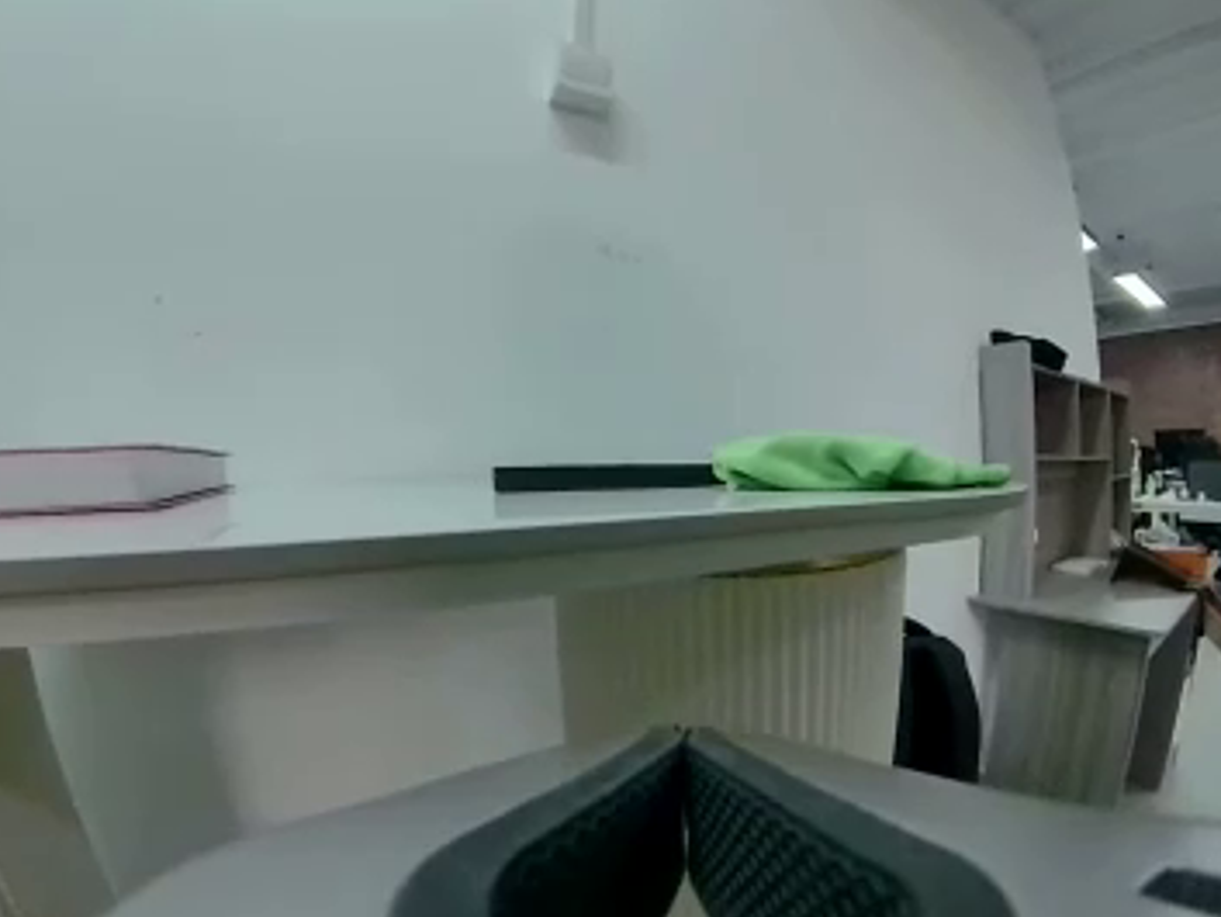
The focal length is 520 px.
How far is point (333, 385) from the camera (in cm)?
52.1
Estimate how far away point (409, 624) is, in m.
0.566
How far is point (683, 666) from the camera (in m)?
0.290
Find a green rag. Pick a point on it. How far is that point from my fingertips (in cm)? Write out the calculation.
Where the fingertips would meet: pixel (704, 716), depth: about 11.0 cm
Green rag: pixel (766, 461), depth: about 27.9 cm
Ahead = object depth - fingertip depth = 27.9 - 11.0 = 16.9 cm
Right of the fingertips: about 4.5 cm
Down from the fingertips: about -6.2 cm
Distance = sqrt(ahead^2 + right^2 + down^2) = sqrt(16.9^2 + 4.5^2 + (-6.2)^2) = 18.6 cm
